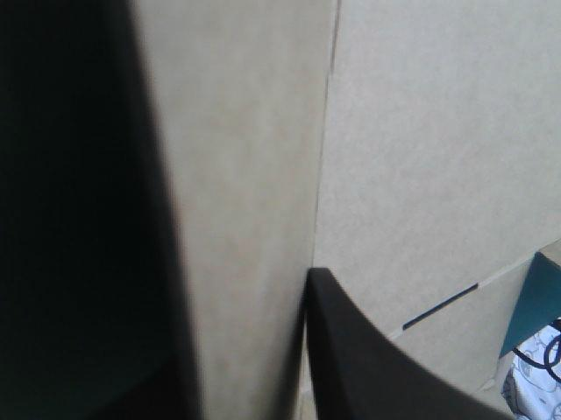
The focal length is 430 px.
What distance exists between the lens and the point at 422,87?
0.149 meters

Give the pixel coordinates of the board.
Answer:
[246,220]

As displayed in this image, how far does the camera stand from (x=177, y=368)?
73 mm

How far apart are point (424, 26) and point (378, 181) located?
0.172 ft

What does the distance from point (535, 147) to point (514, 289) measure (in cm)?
10.0

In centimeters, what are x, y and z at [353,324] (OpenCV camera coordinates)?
(1.5, 2.7, 8.6)

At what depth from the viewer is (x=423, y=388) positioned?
0.064 meters

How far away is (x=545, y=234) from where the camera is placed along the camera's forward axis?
0.865 feet

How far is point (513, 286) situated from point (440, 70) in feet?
0.568

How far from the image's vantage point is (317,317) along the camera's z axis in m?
0.094

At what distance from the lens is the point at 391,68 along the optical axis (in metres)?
0.137

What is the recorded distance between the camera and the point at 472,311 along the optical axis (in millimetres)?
238

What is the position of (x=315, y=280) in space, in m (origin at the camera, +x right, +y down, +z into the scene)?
(0.009, 0.023, 0.106)

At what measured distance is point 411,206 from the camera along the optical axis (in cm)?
17.0

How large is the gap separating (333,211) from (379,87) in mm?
42

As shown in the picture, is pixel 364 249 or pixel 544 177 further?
pixel 544 177

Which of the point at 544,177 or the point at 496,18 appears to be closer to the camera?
the point at 496,18

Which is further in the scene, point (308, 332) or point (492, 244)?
point (492, 244)
